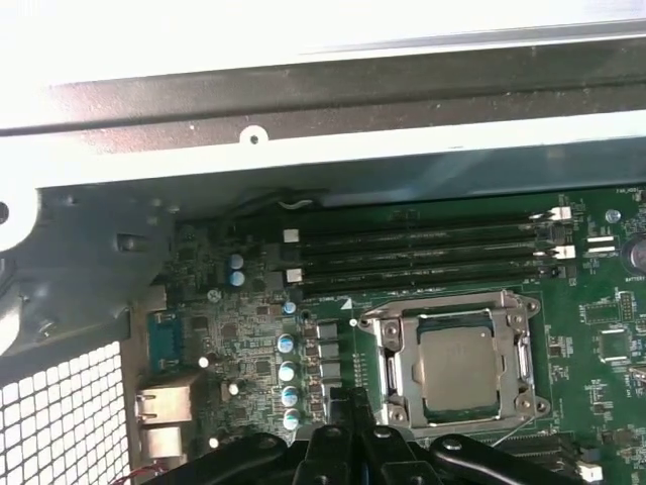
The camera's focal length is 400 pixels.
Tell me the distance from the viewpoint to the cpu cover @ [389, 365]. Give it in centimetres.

Close to 21.5 cm.

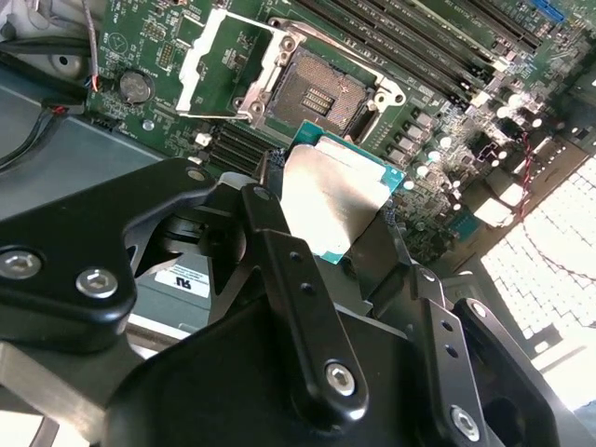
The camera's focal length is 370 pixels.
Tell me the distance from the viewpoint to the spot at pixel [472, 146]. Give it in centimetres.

Close to 26.9 cm.

